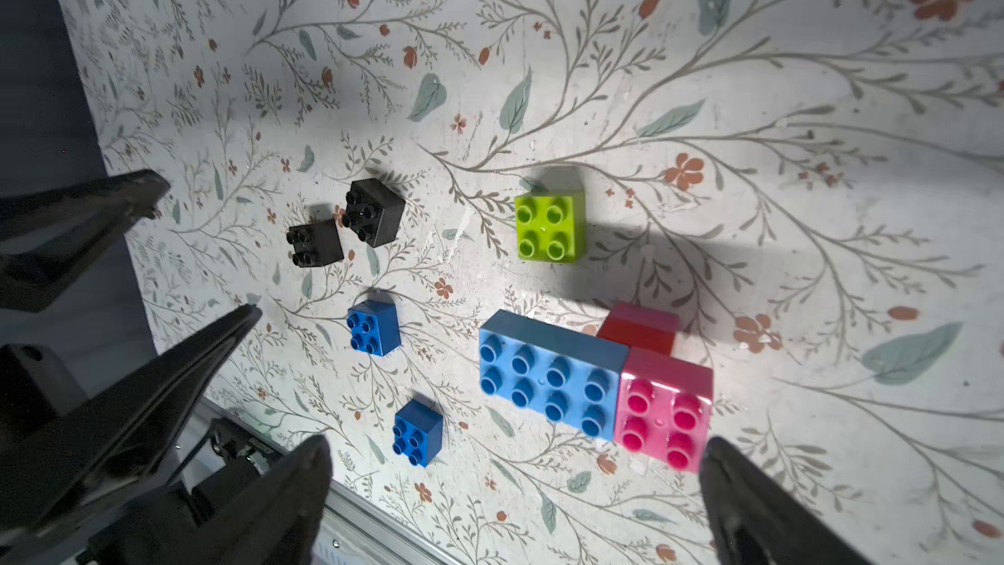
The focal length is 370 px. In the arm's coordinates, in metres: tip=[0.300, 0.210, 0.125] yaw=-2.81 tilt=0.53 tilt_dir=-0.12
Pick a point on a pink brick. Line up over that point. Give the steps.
Pink brick: pixel (666, 387)
Going straight down, the gripper lands at: (617, 311)
Offset right in the picture ≈ 0.028 m
Offset up in the picture ≈ -0.008 m
Picture right, in the arm's axes = (cos(yaw), sin(yaw)) = (cos(-2.81), sin(-2.81)) = (-0.946, -0.326)
Picture up, in the arm's axes = (-sin(yaw), cos(yaw)) = (0.326, -0.946)
Move = offset right · picture right + offset up · picture up = 0.028 · (-0.946, -0.326) + (-0.008) · (0.326, -0.946) = (-0.029, -0.002) m
Goal = tip + move = (0.300, 0.210) + (-0.029, -0.002) = (0.271, 0.208) m
Distance to move = √((-0.029)² + (-0.002)²) = 0.029 m
Lined up before moving (within 0.02 m)? 0.029 ≥ 0.02, so no
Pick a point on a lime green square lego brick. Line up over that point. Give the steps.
Lime green square lego brick: pixel (551, 213)
Going straight down, the gripper lands at: (617, 311)
Offset right in the picture ≈ -0.034 m
Offset up in the picture ≈ 0.041 m
Picture right, in the arm's axes = (cos(yaw), sin(yaw)) = (cos(-2.81), sin(-2.81)) = (-0.946, -0.326)
Picture up, in the arm's axes = (-sin(yaw), cos(yaw)) = (0.326, -0.946)
Move = offset right · picture right + offset up · picture up = -0.034 · (-0.946, -0.326) + 0.041 · (0.326, -0.946) = (0.046, -0.028) m
Goal = tip + move = (0.300, 0.210) + (0.046, -0.028) = (0.346, 0.182) m
Distance to move = √(0.046² + (-0.028)²) = 0.054 m
Lined up before moving (within 0.02 m)? 0.054 ≥ 0.02, so no
